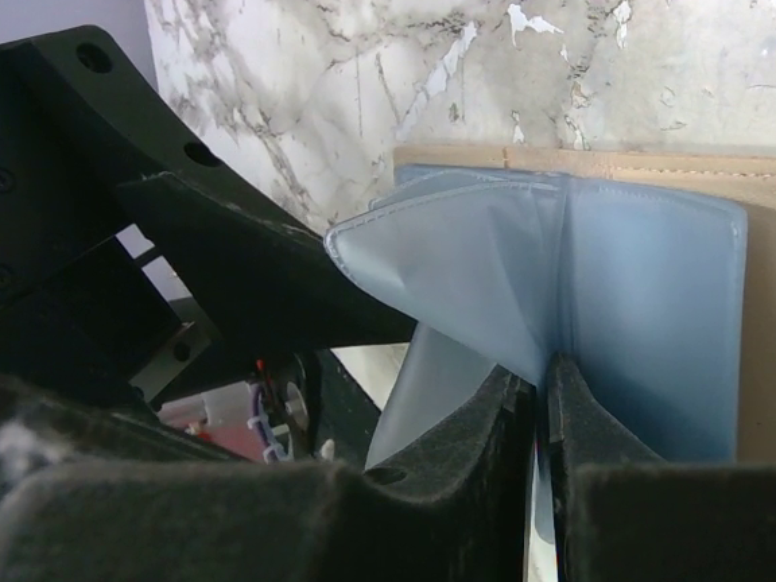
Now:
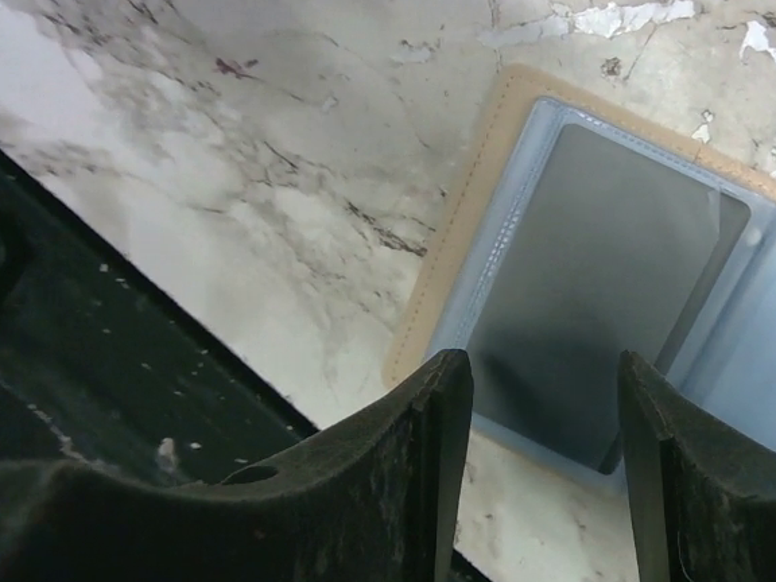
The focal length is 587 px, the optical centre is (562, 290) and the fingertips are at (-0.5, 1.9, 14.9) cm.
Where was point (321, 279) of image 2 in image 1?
[397, 352]
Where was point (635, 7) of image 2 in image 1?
[448, 53]
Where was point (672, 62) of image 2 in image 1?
[480, 83]
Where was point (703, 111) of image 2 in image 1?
[511, 112]
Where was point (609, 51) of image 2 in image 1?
[449, 101]
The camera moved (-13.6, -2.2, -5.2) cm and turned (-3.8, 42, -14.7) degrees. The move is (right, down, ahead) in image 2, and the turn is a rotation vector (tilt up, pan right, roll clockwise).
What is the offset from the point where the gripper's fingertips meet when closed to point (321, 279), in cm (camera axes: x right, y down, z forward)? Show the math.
Match in image 1: (397, 352)
Lens distortion: small
Corrected for the turn = (397, 352) rotated by (3.8, -42, 14.7) degrees = (-375, 178)
Disparity in x = -375 − 321 = -696 px
Pixels from centre = -375 − 562 = -937 px
Depth = (focal length × move right − pixels from centre × move ahead) ÷ disparity = (587 × (-13.6) − (-937) × (-5.2)) ÷ (-696) = (-7983.2 − 4872.4) ÷ (-696) = -12855.6 ÷ (-696) = 18.5 cm
Right of the camera = (x − centre x) × depth ÷ focal length = (321 − 562) × 18.5 ÷ 587 = -7.6 cm
Down from the camera = (y − centre y) × depth ÷ focal length = (279 − 290) × 18.5 ÷ 587 = -0.3 cm
Offset = (right, down, depth) − fingertips = (-7.6, -0.3, 18.5) − (-0.5, 1.9, 14.9) = (-7.1, -2.2, 3.6) cm
Is that point where the fingertips would close? no
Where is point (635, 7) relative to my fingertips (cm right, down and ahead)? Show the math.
Match in image 1: (448, 53)
Lens distortion: small
Corrected for the turn = (448, 53) rotated by (3.8, -42, 14.7) degrees = (-85, -255)
Disparity in x = -85 − 635 = -720 px
Pixels from centre = -85 − 562 = -647 px
Depth = (focal length × move right − pixels from centre × move ahead) ÷ disparity = (587 × (-13.6) − (-647) × (-5.2)) ÷ (-720) = (-7983.2 − 3364.4) ÷ (-720) = -11347.6 ÷ (-720) = 15.8 cm
Right of the camera = (x − centre x) × depth ÷ focal length = (635 − 562) × 15.8 ÷ 587 = 2.0 cm
Down from the camera = (y − centre y) × depth ÷ focal length = (7 − 290) × 15.8 ÷ 587 = -7.6 cm
Offset = (right, down, depth) − fingertips = (2.0, -7.6, 15.8) − (-0.5, 1.9, 14.9) = (2.5, -9.5, 0.9) cm
Is that point where the fingertips would close? no
